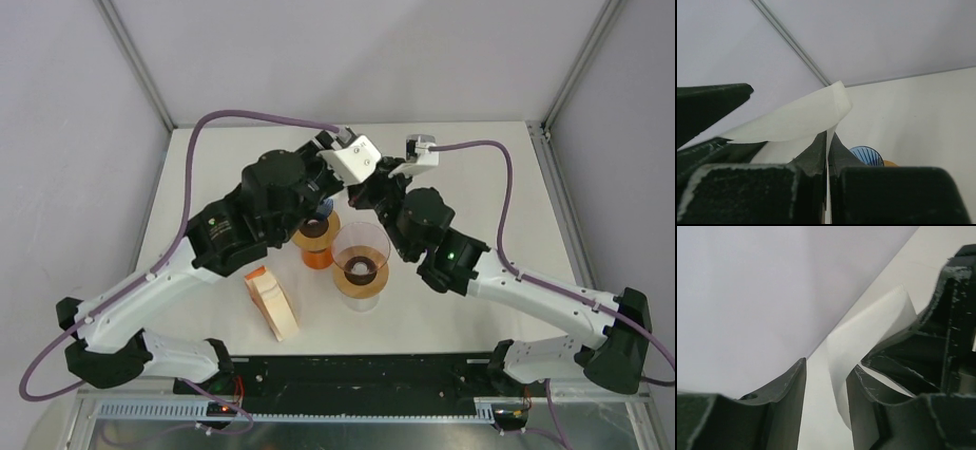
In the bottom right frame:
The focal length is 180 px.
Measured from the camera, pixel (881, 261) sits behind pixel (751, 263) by 197 millimetres.
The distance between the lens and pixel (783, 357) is 765 millimetres.
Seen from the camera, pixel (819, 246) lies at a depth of 583 millimetres.
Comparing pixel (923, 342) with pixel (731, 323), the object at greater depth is pixel (731, 323).
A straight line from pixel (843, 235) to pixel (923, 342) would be 591 millimetres long.
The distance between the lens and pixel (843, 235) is 599 millimetres.
